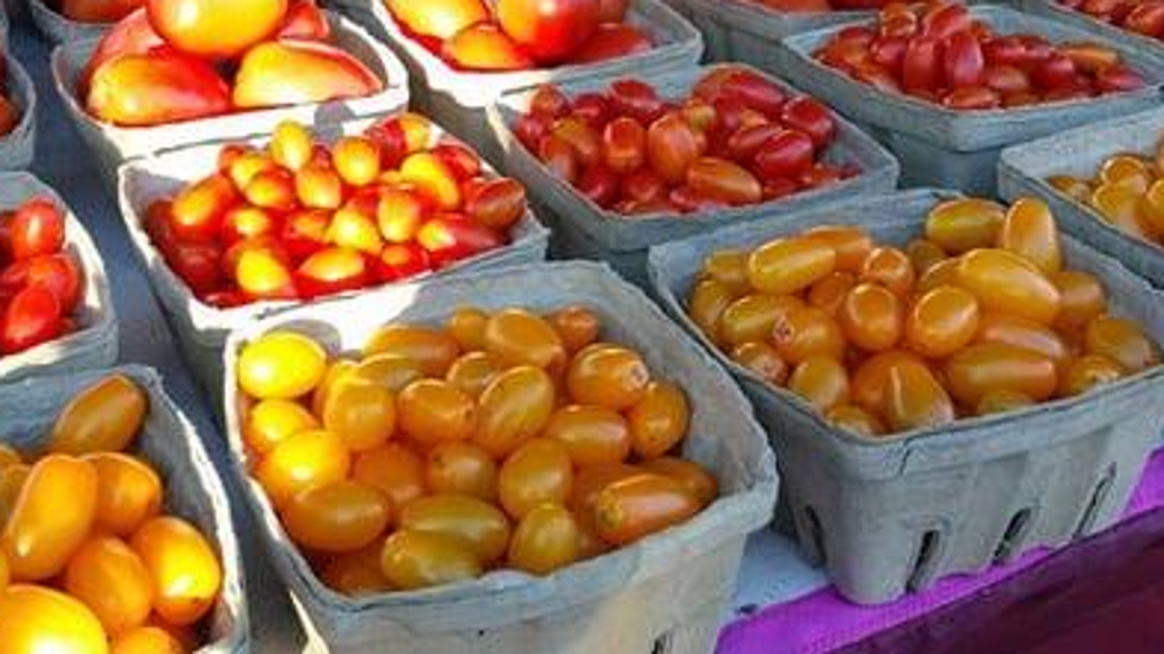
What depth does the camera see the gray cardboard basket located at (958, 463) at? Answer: 24.2 in
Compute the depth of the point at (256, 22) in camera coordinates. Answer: 31.2 in
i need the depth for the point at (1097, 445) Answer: 25.1 in
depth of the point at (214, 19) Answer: 30.7 in
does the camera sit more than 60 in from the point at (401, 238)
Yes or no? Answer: no
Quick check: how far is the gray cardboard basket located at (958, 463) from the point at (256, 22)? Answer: 11.8 in
